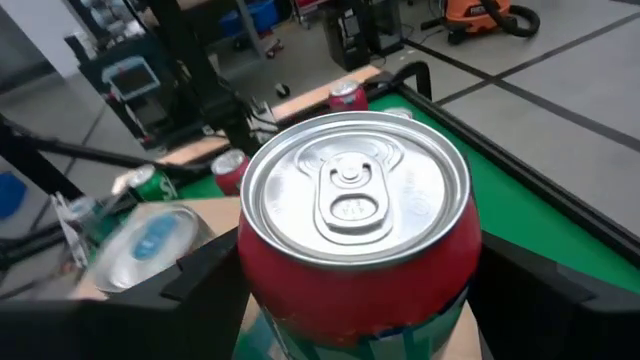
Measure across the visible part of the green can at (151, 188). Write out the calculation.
Actual size: about 5.2 cm
Opposite edges: (142, 199), (165, 175)
Apparent size = sqrt((165 - 142)^2 + (199 - 175)^2) = 33 px
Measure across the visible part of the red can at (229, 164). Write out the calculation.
Actual size: about 6.7 cm
Opposite edges: (222, 189), (234, 149)
Apparent size = sqrt((234 - 222)^2 + (189 - 149)^2) = 42 px
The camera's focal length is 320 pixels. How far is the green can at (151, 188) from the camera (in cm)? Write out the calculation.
Distance = focal length * actual size / apparent size = 320 * 5.2 / 33 = 50.4 cm
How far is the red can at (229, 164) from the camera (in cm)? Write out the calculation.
Distance = focal length * actual size / apparent size = 320 * 6.7 / 42 = 51.0 cm
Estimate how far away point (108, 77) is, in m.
2.26
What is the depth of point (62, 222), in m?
0.62
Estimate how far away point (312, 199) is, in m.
0.07
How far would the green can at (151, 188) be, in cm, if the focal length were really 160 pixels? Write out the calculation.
Distance = focal length * actual size / apparent size = 160 * 5.2 / 33 = 25.2 cm
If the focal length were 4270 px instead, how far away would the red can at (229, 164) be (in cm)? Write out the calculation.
Distance = focal length * actual size / apparent size = 4270 * 6.7 / 42 = 681.2 cm
